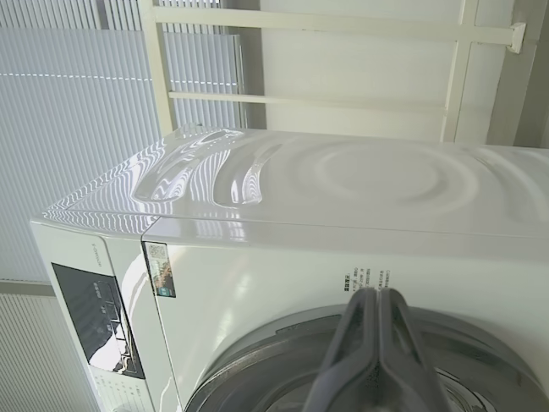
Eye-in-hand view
Q1. Which one is more distant from the lens: pixel column 428, row 307 or pixel column 539, row 144? Tell me briefly.
A1. Pixel column 539, row 144 sits farther back.

Q2. Quick one: depth of pixel column 523, row 246, in mm? Tell me briefly.
A2. Approximately 364 millimeters.

Q3. What depth would a depth sensor at the camera report for pixel column 57, row 381, in mm? Tell me briefly.
A3. It's 1858 millimeters away.

